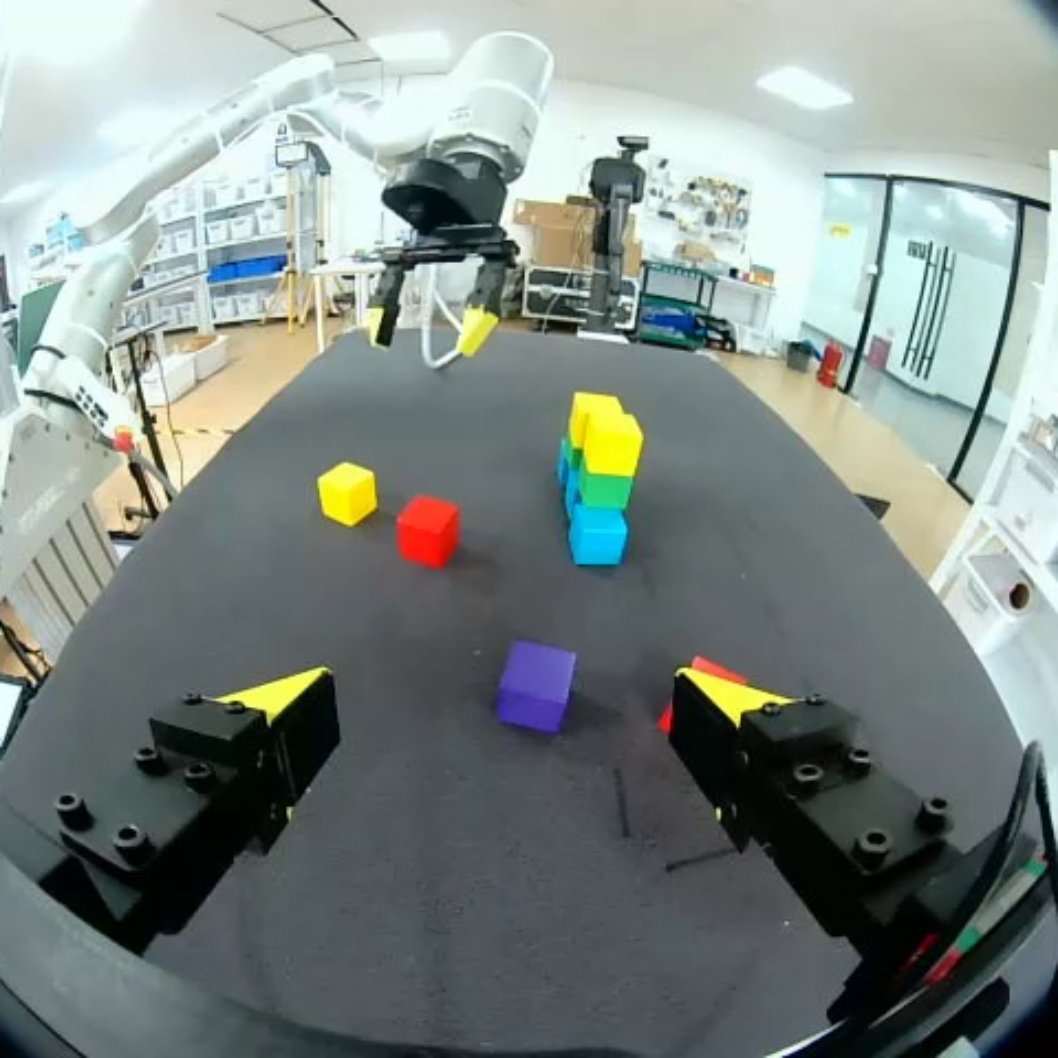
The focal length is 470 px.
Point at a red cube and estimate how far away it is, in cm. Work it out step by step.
Pixel: (426, 530)
Opposite edges: (427, 497), (427, 565)
Size in pixels = 565 - 497 = 68 px
Real size ≈ 4.3 cm
Distance from the camera = focal length × real size / size in pixels = 470 × 4.3 / 68 = 29.7 cm
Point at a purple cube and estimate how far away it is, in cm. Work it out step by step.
Pixel: (534, 693)
Opposite edges: (503, 678), (569, 695)
Size in pixels = √((569 - 503)² + (695 - 678)²) = 68 px
Real size ≈ 2.9 cm
Distance from the camera = focal length × real size / size in pixels = 470 × 2.9 / 68 = 20.0 cm
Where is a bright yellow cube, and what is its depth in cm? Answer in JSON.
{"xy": [587, 402], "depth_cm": 30.7}
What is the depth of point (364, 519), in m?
0.32
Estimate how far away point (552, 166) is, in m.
3.45
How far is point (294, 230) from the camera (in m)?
3.54
